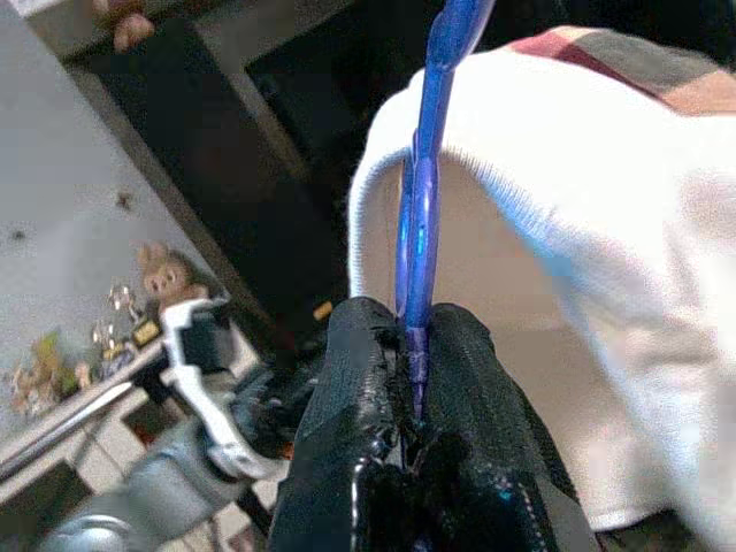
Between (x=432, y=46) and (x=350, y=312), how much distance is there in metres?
0.050

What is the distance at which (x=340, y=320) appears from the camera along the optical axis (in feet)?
0.288

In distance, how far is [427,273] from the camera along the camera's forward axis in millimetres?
85

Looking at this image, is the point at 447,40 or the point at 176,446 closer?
the point at 447,40

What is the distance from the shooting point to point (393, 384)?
68 mm

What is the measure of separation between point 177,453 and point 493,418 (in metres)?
0.276

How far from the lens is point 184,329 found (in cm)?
27.9

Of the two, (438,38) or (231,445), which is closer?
(438,38)

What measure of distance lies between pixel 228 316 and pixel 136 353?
91.4 cm

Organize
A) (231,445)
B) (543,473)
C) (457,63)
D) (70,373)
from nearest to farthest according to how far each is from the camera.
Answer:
(543,473), (457,63), (231,445), (70,373)

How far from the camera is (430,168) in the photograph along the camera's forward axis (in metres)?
0.078

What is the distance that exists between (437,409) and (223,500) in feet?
0.907

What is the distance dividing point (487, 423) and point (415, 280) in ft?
0.097

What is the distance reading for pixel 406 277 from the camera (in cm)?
8.8

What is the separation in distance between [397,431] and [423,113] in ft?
0.181

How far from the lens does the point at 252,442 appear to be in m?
0.282

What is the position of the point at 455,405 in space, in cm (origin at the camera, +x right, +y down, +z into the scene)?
(1.3, 1.9, 6.6)

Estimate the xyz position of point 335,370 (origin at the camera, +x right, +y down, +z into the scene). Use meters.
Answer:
(-0.005, 0.015, 0.072)

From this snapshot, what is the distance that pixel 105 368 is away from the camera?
1.074 metres

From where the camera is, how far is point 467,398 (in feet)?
0.221

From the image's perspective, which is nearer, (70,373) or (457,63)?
(457,63)

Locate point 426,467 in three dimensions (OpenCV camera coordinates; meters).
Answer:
(0.008, 0.026, 0.062)

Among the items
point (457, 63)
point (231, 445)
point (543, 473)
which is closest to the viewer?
point (543, 473)
